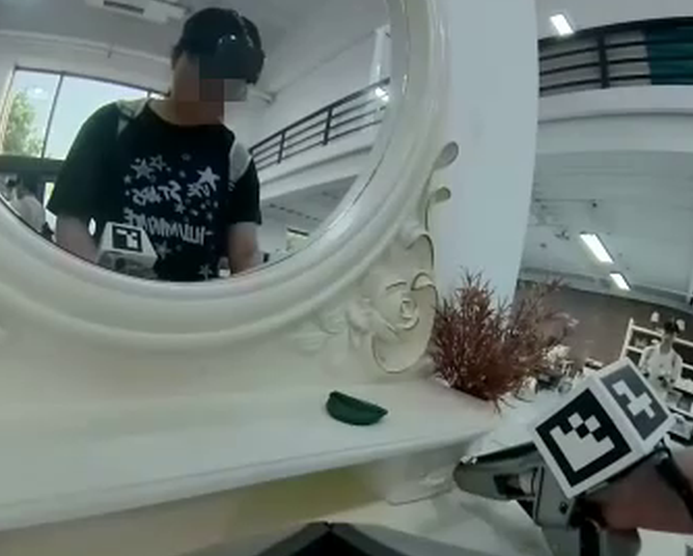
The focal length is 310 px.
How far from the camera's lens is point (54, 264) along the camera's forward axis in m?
0.164

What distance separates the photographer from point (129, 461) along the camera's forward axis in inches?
5.07

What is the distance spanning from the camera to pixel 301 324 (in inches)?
11.47

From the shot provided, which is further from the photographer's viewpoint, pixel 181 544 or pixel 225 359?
pixel 225 359

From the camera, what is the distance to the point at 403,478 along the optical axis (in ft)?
0.837

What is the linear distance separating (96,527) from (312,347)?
248 millimetres

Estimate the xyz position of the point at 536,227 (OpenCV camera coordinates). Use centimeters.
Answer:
(247.3, -76.0, 393.5)

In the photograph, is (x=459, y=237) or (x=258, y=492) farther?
(x=459, y=237)

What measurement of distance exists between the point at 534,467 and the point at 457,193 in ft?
1.214

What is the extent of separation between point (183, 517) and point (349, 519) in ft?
0.474

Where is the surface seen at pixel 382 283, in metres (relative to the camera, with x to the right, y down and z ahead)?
(0.040, 0.005, 0.352)

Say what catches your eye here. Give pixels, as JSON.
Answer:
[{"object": "oval mirror", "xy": [177, 65]}]

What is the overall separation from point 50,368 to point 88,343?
0.033m

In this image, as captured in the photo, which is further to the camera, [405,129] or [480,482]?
[405,129]

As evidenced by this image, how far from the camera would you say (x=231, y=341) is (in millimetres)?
240

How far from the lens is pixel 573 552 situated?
0.521 feet

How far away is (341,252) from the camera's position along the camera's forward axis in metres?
0.300

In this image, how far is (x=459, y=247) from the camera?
471 mm
